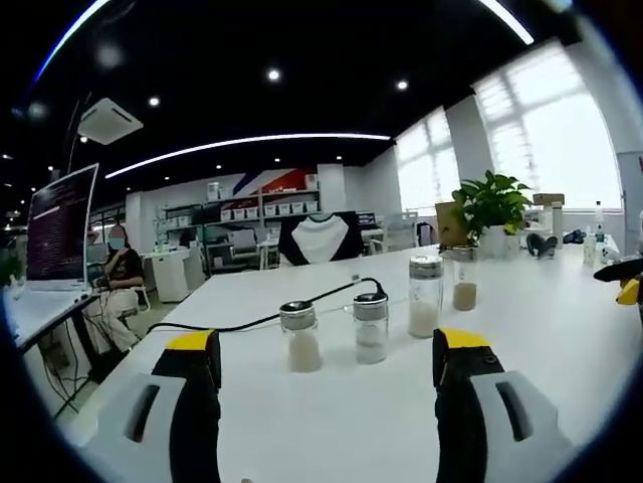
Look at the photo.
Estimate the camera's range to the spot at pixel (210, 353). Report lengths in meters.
Approx. 0.08m
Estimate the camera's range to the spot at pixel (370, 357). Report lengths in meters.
Approx. 0.24m
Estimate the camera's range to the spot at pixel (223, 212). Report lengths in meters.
Approx. 4.58m
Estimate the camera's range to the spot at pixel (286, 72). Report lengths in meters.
Approx. 2.07m
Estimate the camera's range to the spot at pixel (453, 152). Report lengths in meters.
Approx. 2.51m
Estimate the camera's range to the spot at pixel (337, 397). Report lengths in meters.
Approx. 0.18m
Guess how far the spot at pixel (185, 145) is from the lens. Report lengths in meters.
Approx. 3.19m
